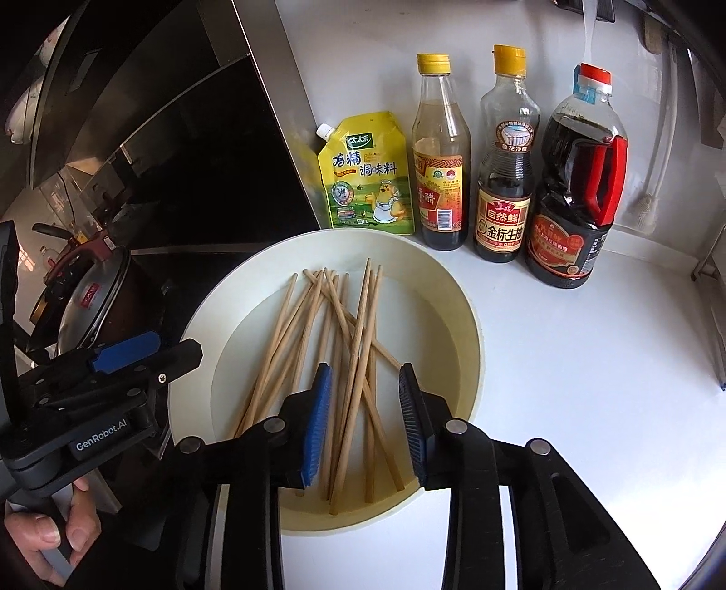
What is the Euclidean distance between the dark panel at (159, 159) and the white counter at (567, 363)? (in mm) 643 millimetres
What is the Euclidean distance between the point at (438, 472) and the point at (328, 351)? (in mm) 218 millimetres
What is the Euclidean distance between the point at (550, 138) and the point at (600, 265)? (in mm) 214 millimetres
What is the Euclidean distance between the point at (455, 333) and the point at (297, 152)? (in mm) 279 millimetres
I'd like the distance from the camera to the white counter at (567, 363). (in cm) 23 centimetres
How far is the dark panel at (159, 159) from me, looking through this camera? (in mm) 323 millimetres
